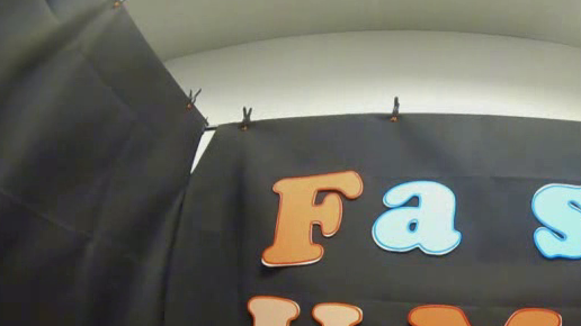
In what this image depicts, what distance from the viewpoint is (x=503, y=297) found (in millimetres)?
617

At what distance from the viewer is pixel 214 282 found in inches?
37.03

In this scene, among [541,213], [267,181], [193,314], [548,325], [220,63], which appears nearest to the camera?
[548,325]

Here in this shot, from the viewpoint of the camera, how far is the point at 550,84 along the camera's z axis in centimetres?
183.7

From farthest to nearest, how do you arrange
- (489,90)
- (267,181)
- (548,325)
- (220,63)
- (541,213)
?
(220,63), (489,90), (267,181), (541,213), (548,325)

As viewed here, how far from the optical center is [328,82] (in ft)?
7.62

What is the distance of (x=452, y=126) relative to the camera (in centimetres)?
101.1

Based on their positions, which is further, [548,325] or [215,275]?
[215,275]

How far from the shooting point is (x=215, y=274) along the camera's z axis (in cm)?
95.8

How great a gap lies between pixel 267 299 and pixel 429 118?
77.0 cm

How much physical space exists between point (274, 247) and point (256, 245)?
0.203 feet

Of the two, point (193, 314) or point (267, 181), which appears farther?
point (267, 181)

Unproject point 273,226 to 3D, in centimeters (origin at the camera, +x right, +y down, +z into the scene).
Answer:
(-5.2, 19.5, 99.4)

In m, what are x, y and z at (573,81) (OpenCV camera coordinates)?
(1.734, -0.742, 1.795)

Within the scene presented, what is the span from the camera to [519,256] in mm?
663

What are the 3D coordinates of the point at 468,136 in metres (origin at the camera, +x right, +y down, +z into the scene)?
(0.506, -0.103, 0.958)

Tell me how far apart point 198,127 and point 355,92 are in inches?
46.32

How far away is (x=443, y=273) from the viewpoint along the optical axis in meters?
0.71

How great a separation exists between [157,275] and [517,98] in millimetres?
2131

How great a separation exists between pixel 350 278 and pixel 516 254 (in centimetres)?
40.1

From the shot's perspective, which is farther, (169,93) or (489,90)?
(489,90)

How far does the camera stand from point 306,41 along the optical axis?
2528 mm

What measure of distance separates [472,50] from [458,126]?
4.844 ft
